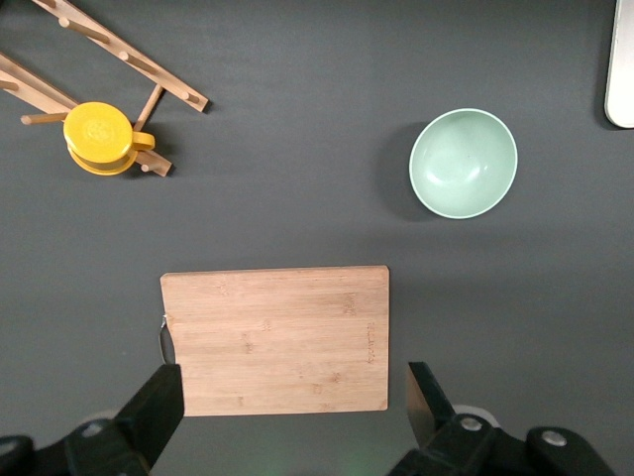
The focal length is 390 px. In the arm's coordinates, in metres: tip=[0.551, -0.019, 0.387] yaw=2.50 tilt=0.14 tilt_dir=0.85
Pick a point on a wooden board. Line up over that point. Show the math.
Wooden board: pixel (271, 341)
Where the gripper would land: (315, 224)
Gap right in the image ≈ -0.069 m
Gap up in the image ≈ -0.176 m
Image right, in the arm's axes = (cos(yaw), sin(yaw)) = (cos(2.50), sin(2.50)) = (-0.801, 0.598)
Image up, in the arm's axes = (-sin(yaw), cos(yaw)) = (-0.598, -0.801)
Move = gap right · image right + gap up · image up = -0.069 · (-0.801, 0.598) + (-0.176) · (-0.598, -0.801) = (0.161, 0.100) m
Goal = tip + move = (0.551, -0.019) + (0.161, 0.100) = (0.712, 0.081) m
Length of the move = √(0.161² + 0.100²) = 0.190 m
Already lined up (within 0.02 m)? 0.190 ≥ 0.02, so no
